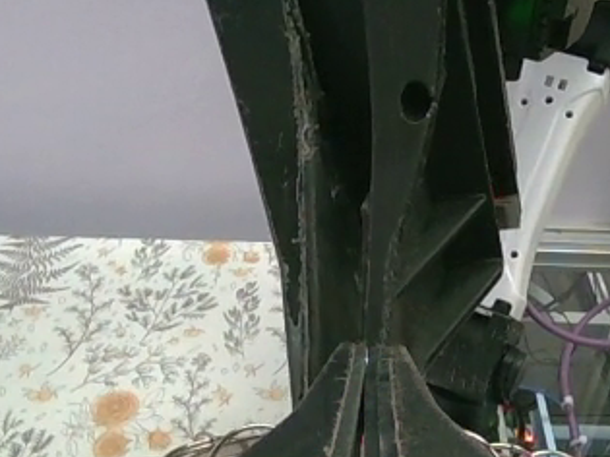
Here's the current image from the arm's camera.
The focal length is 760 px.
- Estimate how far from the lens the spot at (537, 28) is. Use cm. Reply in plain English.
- The spot at (537, 28) sits 30.6 centimetres from the camera.
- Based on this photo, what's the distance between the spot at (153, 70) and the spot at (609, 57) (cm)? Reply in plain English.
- A string stretched from the spot at (153, 70) to the spot at (609, 57) would measure 46.5 centimetres.
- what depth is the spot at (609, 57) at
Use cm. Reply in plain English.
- The camera depth at the spot at (609, 57) is 52.1 centimetres.
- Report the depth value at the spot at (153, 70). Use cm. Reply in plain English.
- The spot at (153, 70) sits 80.1 centimetres from the camera.
